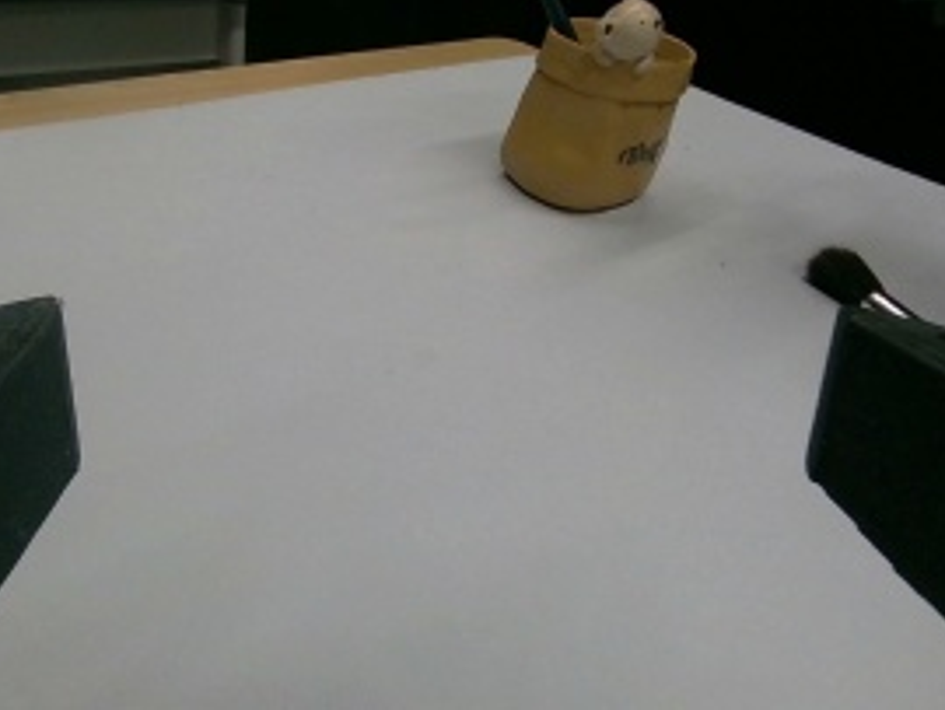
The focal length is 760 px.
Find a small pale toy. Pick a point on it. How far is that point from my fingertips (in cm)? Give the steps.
Where the fingertips would meet: at (430, 341), depth: about 11.4 cm
Small pale toy: at (628, 29), depth: about 32.5 cm
Forward = object depth - fingertip depth = 32.5 - 11.4 = 21.1 cm
Right of the fingertips: about 10.3 cm
Down from the fingertips: about -12.0 cm
Total distance = sqrt(forward^2 + right^2 + down^2) = sqrt(21.1^2 + 10.3^2 + (-12.0)^2) = 26.4 cm
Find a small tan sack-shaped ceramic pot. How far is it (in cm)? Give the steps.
Location: (593, 117)
Opposite edges: (526, 89), (668, 141)
Apparent span = sqrt((668 - 526)^2 + (141 - 89)^2) = 151 px
True span: about 7.5 cm
Distance = focal length * true span / apparent span = 760 * 7.5 / 151 = 37.7 cm
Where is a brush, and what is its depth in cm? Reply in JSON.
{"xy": [841, 274], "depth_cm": 33.9}
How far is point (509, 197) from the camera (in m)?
0.390
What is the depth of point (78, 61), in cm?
167.4
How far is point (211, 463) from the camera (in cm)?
22.0
